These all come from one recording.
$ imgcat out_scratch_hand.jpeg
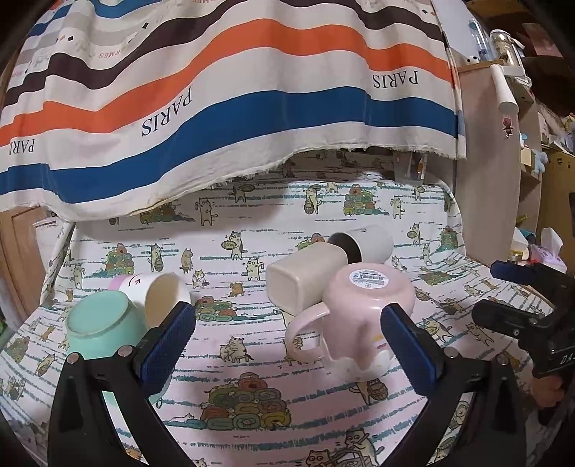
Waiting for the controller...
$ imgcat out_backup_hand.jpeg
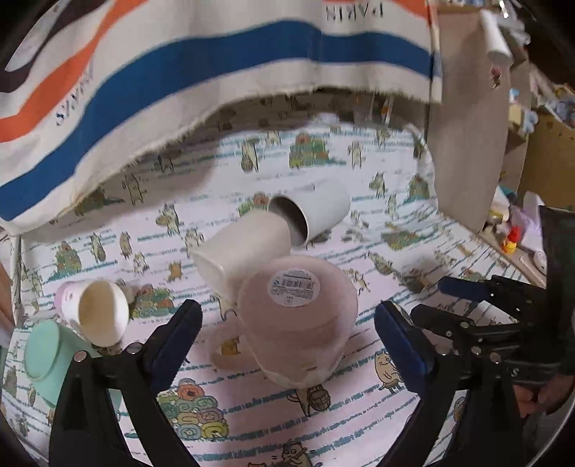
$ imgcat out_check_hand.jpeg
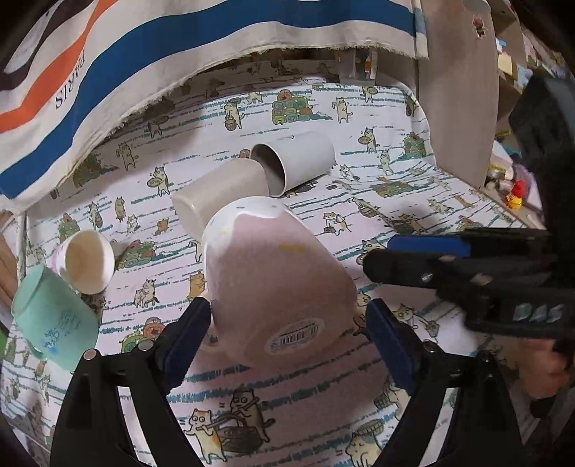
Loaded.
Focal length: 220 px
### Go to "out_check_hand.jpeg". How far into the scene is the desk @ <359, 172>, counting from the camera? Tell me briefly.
Close to 0.386 m.

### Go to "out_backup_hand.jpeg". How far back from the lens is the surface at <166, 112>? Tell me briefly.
That's 0.176 m.

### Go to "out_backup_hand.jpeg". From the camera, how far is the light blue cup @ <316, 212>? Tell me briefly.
Roughly 0.288 m from the viewpoint.

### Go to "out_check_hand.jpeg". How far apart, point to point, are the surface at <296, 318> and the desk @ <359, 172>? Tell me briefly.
Roughly 0.356 m.

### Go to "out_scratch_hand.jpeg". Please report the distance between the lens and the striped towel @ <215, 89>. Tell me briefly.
Estimated at 0.238 m.

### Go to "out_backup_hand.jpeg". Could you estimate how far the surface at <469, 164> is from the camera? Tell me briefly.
Depth: 0.313 m.

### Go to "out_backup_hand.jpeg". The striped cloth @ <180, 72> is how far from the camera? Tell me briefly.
That's 0.162 m.

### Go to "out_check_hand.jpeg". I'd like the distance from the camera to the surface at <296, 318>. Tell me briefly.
Looks like 0.099 m.

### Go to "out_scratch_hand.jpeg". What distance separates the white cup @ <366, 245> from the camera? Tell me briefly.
I'd estimate 0.328 m.

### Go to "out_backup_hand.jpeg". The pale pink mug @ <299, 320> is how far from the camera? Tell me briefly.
Approximately 0.122 m.

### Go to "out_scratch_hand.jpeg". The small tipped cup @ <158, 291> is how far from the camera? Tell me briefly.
Roughly 0.222 m from the viewpoint.

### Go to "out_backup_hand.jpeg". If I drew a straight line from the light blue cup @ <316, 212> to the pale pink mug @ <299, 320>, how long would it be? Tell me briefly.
Close to 0.189 m.

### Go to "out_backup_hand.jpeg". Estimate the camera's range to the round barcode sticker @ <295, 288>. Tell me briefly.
The depth is 0.141 m.

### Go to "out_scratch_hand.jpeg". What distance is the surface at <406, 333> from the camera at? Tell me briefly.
Looks like 0.077 m.

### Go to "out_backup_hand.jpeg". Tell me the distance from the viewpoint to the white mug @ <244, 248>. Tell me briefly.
Around 0.228 m.

